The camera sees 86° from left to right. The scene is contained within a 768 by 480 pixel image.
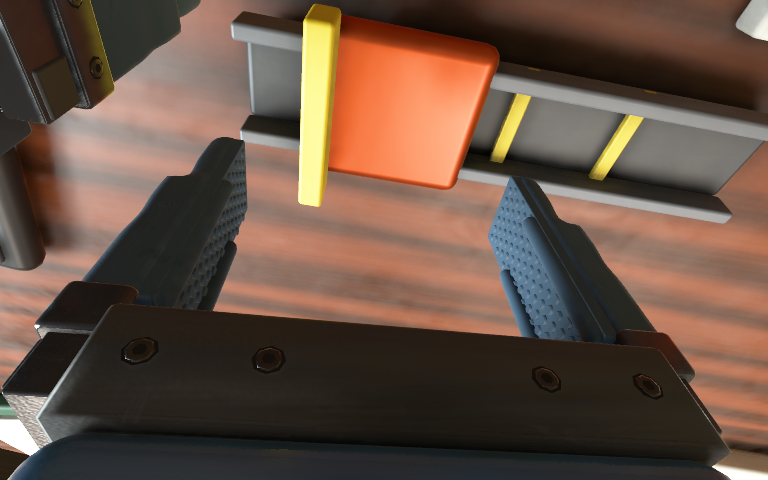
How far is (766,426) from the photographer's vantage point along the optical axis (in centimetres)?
49.3

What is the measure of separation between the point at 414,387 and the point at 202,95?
0.762 feet

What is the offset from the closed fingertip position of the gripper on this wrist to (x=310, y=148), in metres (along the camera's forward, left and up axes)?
(0.037, 0.031, 0.024)

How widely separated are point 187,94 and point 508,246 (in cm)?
20.2

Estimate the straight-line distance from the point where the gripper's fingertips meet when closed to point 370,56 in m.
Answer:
0.07

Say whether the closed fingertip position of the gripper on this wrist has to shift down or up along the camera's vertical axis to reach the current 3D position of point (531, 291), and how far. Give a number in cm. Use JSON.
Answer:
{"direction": "down", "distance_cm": 3.3}

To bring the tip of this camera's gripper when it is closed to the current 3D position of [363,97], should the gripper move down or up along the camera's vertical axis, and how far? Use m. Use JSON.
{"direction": "up", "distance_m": 0.049}

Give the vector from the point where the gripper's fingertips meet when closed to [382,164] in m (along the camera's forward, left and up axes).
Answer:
(0.067, -0.002, 0.022)

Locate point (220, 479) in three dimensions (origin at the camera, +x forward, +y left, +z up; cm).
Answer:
(4.6, 1.8, -2.7)

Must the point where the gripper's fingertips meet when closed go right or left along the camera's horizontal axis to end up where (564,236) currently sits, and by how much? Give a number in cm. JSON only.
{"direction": "right", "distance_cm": 5.5}

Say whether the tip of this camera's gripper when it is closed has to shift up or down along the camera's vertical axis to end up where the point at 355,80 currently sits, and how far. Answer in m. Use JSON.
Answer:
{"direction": "up", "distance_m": 0.055}

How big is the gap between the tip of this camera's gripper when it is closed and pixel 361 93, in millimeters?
65

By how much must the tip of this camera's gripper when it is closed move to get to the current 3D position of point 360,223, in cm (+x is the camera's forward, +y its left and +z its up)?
(14.7, 1.4, -0.6)

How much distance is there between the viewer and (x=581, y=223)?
28.9 centimetres

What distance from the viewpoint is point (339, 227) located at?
30.3 centimetres

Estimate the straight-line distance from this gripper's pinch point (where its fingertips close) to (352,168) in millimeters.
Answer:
74

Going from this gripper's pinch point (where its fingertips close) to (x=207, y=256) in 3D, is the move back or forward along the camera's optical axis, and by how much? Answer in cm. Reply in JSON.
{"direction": "back", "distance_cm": 4.2}

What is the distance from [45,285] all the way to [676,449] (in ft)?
1.53

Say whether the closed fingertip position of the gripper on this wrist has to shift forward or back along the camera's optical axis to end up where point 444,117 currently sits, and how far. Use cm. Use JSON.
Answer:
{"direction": "forward", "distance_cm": 4.6}

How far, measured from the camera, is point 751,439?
52.0 cm
